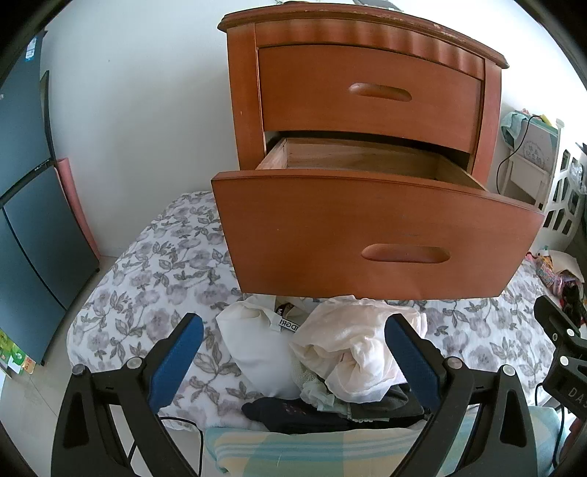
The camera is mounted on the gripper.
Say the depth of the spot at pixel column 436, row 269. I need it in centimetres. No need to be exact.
About 21 cm.
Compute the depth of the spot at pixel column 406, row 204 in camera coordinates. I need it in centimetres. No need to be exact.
About 17 cm.
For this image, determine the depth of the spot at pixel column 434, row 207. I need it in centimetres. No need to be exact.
About 17 cm.
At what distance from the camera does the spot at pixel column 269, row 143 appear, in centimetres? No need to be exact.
About 36 cm.
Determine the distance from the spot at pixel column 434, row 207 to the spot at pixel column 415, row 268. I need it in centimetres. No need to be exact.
About 7 cm.
